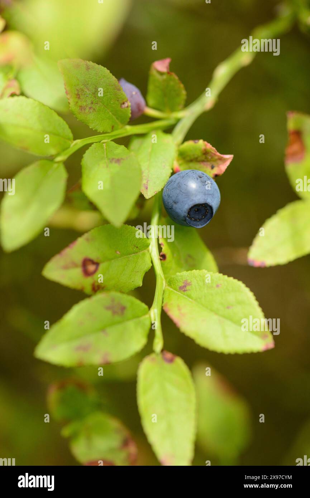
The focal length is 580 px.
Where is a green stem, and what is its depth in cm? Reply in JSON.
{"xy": [158, 276], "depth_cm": 8.1}
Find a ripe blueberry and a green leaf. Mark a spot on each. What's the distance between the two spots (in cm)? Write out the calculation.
Ripe blueberry: pixel (191, 198), depth ~ 7.7 cm
Green leaf: pixel (96, 332), depth ~ 7.3 cm
Offset across the image ~ 2.1 cm
Depth offset = 7.7 - 7.3 = 0.4 cm
Straight-line distance = sqrt(offset across the image**2 + depth offset**2) = sqrt(2.1**2 + 0.4**2) = 2.1 cm
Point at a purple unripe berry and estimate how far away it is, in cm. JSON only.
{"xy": [133, 98], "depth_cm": 8.8}
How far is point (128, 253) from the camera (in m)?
0.08
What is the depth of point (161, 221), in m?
0.09
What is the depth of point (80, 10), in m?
0.12
